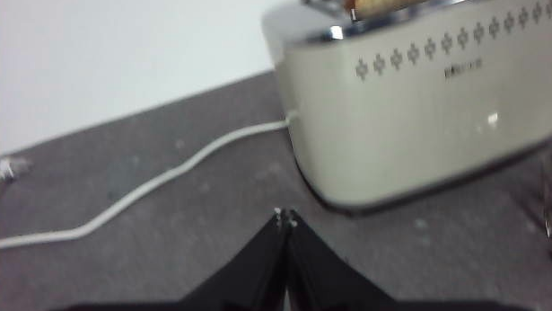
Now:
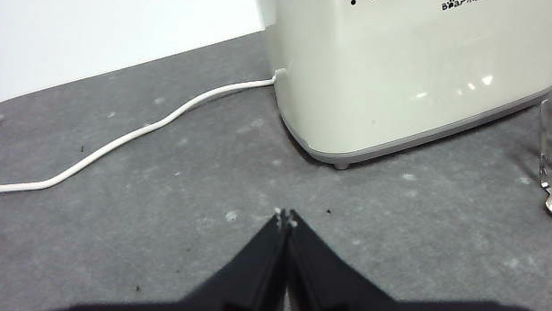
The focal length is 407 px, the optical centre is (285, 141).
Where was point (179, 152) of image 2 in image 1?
[202, 198]
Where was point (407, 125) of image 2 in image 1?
[418, 175]
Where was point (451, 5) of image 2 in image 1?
[452, 71]
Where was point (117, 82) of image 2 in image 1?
[138, 125]
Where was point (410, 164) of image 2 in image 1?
[422, 211]
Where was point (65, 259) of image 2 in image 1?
hidden
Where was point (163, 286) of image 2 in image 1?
out of view
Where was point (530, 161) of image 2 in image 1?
[536, 207]
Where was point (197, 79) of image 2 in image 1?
[214, 121]
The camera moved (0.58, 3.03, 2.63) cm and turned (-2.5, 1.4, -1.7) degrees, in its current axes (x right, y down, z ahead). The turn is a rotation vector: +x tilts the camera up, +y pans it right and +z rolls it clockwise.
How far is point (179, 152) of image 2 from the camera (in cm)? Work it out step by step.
Same point in image 1: (202, 198)
Lens distortion: small
With the camera's turn undone = (202, 198) rotated by (2.5, -1.4, 1.7) degrees = (191, 178)
Disparity in y = 178 - 152 = 26 px
Pixels from centre = 178 - 141 = 37 px
Depth = (focal length · move down - pixels from centre · move ahead) / disparity = (407 · 3.03 - 37 · 2.63) / 26 = (1233.21 - 97.31) / 26 = 1135.9 / 26 = 43.7 cm
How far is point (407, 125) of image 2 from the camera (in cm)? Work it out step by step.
Same point in image 1: (418, 175)
Lens distortion: small
With the camera's turn undone = (418, 175) rotated by (2.5, -1.4, 1.7) degrees = (406, 161)
Disparity in y = 161 - 125 = 36 px
Pixels from centre = 161 - 141 = 20 px
Depth = (focal length · move down - pixels from centre · move ahead) / disparity = (407 · 3.03 - 20 · 2.63) / 36 = (1233.21 - 52.6) / 36 = 1180.61 / 36 = 32.8 cm
